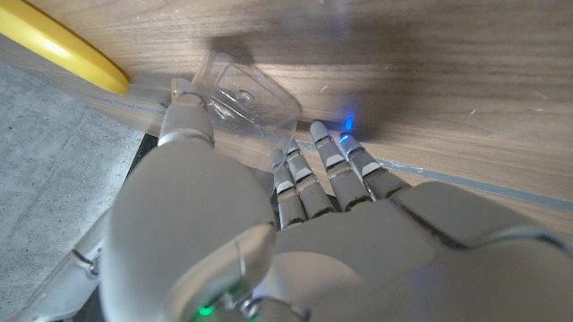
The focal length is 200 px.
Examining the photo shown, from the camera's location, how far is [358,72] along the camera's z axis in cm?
11.1

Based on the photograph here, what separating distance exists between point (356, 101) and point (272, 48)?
0.062 meters

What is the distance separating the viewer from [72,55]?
0.639ft

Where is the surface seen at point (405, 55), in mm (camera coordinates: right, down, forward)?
(58, -48, 93)

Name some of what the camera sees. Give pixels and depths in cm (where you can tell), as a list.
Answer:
- clear jar (246, 93)
- banana (63, 48): 19.0 cm

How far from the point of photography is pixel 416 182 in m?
0.214

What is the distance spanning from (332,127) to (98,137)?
2.712 ft

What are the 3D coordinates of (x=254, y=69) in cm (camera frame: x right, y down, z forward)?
(-1.8, -6.0, 13.3)

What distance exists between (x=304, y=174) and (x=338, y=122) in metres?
0.055

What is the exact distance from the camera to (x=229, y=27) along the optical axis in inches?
4.49

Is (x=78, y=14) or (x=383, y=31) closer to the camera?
(x=383, y=31)

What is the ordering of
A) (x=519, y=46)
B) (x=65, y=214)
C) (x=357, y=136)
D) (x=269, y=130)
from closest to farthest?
1. (x=519, y=46)
2. (x=269, y=130)
3. (x=357, y=136)
4. (x=65, y=214)

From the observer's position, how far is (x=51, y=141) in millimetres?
590

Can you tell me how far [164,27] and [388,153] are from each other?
0.194m

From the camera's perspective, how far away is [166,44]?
0.148 metres

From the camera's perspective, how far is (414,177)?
0.675 feet

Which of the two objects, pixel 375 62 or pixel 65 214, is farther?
pixel 65 214

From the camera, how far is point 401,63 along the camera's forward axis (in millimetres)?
97
